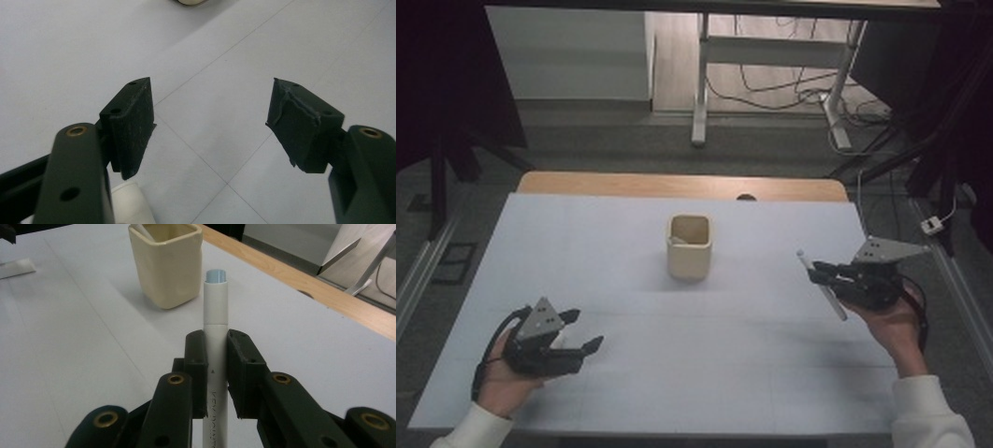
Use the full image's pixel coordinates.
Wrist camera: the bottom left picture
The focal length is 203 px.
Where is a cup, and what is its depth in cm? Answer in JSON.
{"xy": [165, 263], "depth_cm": 25.0}
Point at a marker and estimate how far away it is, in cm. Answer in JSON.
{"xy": [215, 313], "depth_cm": 9.0}
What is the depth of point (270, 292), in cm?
35.0
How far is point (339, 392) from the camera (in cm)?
23.0
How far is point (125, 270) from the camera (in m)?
0.391
